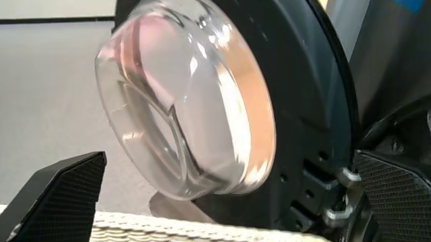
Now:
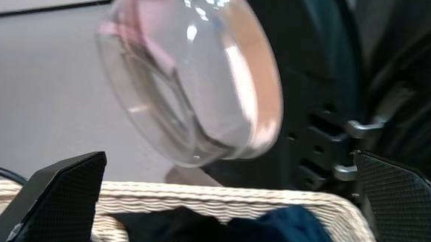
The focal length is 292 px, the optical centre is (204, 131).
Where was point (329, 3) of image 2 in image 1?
[327, 56]
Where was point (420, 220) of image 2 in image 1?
on the gripper
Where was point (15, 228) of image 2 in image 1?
on the gripper
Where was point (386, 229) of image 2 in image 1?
on the gripper
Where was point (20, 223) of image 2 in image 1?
on the gripper
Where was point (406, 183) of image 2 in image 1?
on the gripper
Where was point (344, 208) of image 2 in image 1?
out of view
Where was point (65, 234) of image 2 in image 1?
on the gripper
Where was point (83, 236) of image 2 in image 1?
on the gripper
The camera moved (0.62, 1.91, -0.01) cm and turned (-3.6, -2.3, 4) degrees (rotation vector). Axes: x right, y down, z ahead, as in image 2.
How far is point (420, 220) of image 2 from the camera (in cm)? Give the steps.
In image 1: it moves with the camera, so can't triangulate
Depth by eye ≈ 7.3 cm
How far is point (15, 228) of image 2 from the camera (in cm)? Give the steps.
In image 1: it moves with the camera, so can't triangulate
Depth by eye ≈ 6.1 cm
